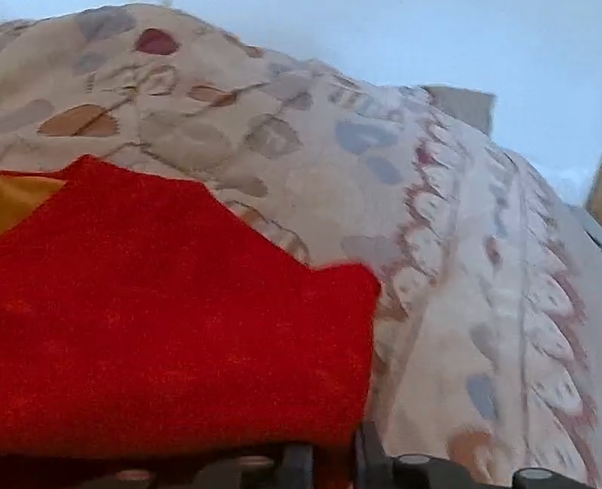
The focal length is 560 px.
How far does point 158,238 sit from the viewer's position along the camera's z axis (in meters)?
0.265

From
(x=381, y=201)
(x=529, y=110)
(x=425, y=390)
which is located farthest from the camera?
(x=529, y=110)

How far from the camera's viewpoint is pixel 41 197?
11.19 inches

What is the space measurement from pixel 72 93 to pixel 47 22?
0.385ft

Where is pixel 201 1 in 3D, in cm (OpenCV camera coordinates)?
(-25.1, -60.6, 128.1)

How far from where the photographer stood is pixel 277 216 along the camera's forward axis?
369 mm

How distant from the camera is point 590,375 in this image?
0.925 feet

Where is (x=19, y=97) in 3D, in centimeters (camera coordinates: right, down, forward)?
(-25.2, -13.7, 44.5)

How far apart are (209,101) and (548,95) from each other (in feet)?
3.496

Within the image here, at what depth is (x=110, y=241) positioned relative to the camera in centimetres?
25.6

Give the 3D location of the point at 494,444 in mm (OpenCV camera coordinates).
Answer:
(80, 82, 209)

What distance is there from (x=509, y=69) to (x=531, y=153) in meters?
0.221

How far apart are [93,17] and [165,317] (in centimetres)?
43.4

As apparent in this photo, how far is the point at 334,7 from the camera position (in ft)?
4.105

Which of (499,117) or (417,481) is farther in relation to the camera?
(499,117)

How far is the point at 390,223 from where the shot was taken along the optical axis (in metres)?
0.393

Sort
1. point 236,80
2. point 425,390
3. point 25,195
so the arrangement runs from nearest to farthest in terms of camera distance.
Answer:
point 425,390
point 25,195
point 236,80

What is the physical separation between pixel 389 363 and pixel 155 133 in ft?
0.837

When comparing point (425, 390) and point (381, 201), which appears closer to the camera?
point (425, 390)

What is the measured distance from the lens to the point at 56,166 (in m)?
0.334

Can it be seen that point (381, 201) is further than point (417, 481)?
Yes

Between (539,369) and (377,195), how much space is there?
19.3 cm

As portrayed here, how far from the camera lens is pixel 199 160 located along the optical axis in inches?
15.74
